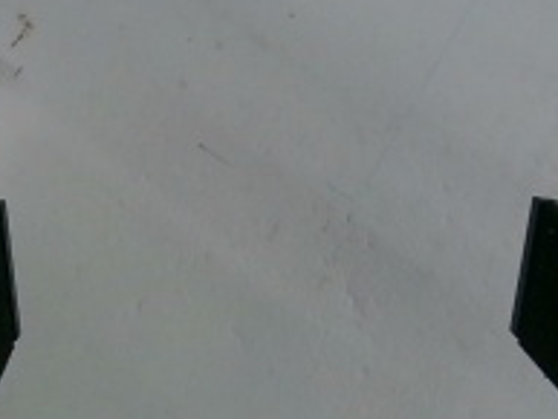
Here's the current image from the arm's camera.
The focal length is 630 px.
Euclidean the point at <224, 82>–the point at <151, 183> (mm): 51
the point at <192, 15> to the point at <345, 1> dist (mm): 63
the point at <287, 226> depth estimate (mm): 253
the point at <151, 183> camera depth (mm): 251
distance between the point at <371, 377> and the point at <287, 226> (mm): 66
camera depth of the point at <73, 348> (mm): 244
